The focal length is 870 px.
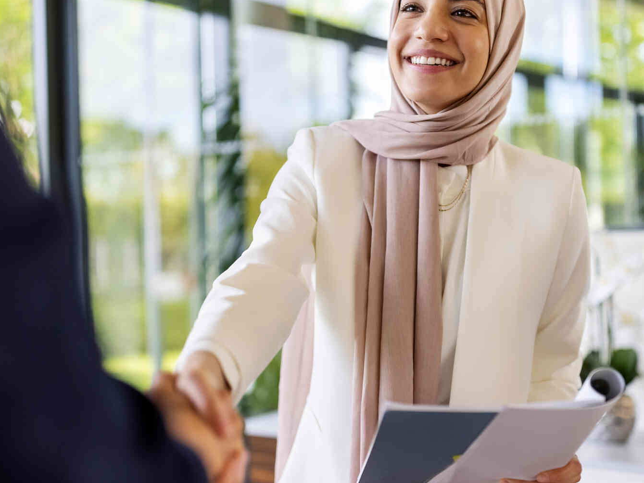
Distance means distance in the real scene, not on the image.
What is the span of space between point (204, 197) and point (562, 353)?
301 centimetres

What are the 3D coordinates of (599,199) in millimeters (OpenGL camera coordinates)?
(1168, 175, -3620)

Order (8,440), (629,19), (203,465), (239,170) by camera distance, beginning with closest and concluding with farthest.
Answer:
(8,440) < (203,465) < (629,19) < (239,170)

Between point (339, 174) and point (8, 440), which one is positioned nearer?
point (8, 440)

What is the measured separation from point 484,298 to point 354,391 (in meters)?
0.25

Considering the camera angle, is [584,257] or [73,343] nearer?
[73,343]

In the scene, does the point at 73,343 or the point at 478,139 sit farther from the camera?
the point at 478,139

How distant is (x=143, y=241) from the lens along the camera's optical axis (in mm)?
4206

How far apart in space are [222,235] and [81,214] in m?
3.68

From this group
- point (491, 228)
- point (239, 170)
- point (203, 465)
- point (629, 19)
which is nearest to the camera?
point (203, 465)

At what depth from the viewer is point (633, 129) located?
3506 mm

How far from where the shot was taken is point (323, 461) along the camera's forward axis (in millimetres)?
1373

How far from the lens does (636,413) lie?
2472 mm

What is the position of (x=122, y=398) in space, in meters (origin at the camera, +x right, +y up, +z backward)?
(-0.10, -0.08, -0.46)

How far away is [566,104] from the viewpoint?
3763 millimetres

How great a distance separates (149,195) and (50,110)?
0.64m

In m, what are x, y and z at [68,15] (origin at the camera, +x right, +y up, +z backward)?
(-1.10, 0.98, -3.84)

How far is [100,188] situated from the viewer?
13.5ft

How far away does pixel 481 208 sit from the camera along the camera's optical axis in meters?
1.41

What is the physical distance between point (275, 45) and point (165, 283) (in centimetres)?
129

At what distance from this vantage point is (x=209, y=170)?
4264 mm

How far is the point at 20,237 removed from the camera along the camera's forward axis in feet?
1.28

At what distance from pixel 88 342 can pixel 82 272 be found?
1.5 inches
